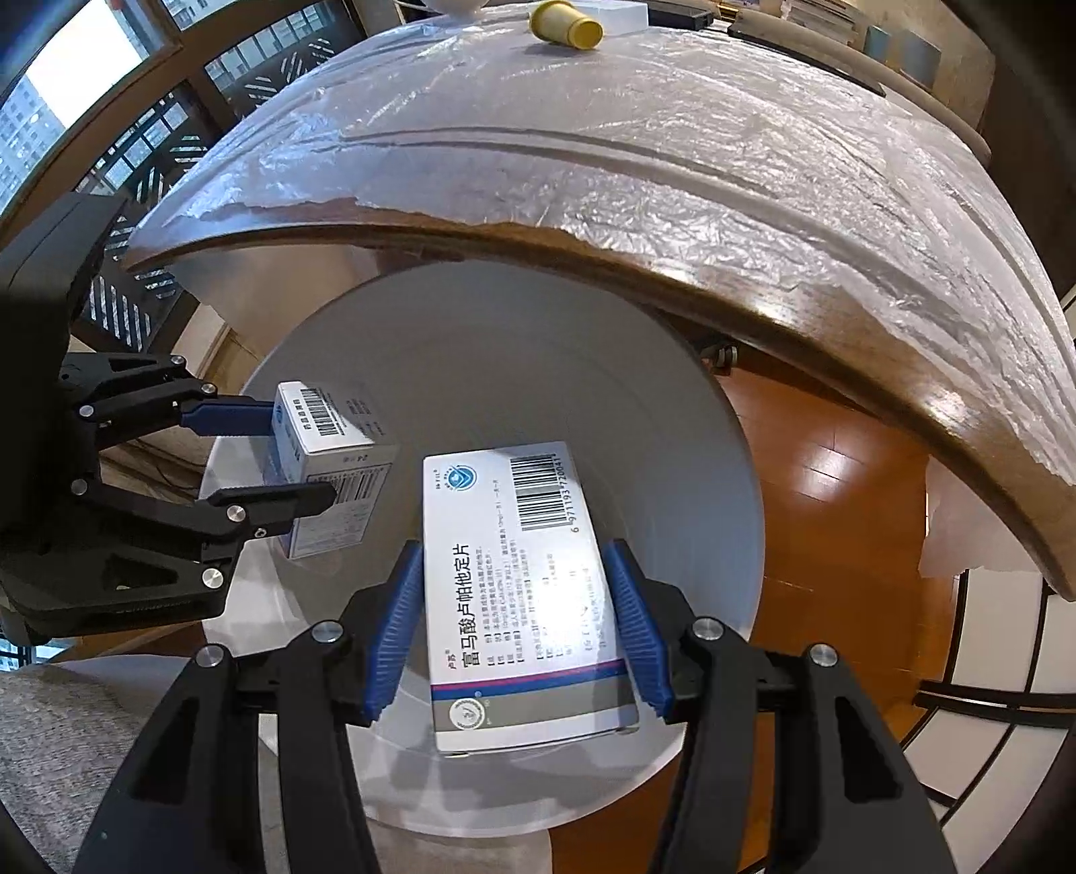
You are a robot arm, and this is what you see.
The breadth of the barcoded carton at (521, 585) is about 4.7 cm.
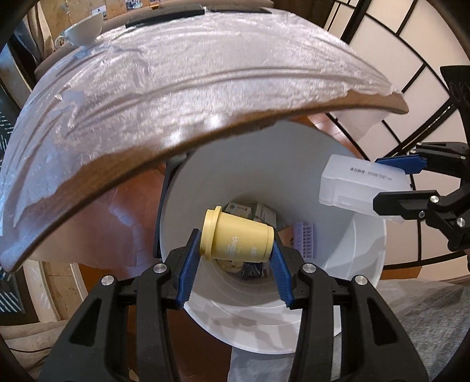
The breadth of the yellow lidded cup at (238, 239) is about 2.6 cm.
